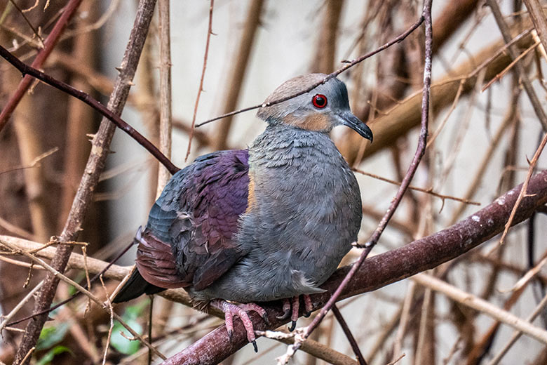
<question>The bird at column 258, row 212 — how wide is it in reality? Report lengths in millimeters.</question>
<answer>115 mm</answer>
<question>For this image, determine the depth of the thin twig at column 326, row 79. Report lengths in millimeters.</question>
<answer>487 mm</answer>
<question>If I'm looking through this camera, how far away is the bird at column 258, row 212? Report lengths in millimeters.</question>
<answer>553 mm</answer>
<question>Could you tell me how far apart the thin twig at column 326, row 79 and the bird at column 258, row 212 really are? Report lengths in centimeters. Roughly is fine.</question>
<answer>11 cm</answer>
